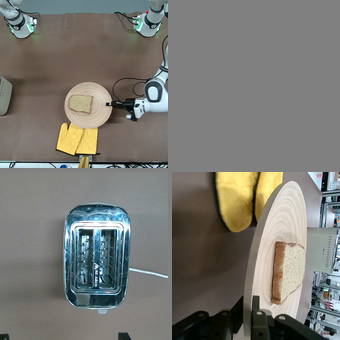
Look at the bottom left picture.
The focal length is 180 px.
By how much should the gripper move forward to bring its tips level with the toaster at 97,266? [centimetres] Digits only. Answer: 27
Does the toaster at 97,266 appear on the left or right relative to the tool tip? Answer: right
